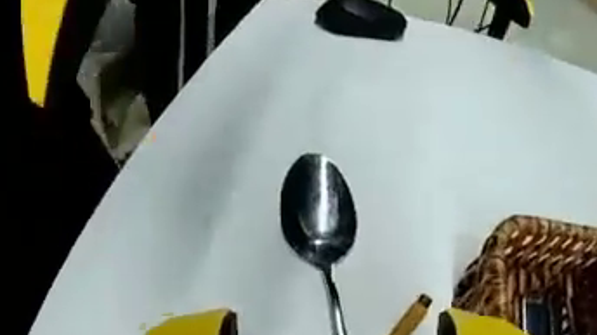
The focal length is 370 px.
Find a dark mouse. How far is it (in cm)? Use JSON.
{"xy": [361, 16], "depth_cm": 37.3}
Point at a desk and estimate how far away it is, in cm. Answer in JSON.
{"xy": [486, 129], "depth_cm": 29.8}
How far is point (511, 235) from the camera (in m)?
0.164
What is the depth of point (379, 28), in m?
0.378
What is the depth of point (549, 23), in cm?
298.7
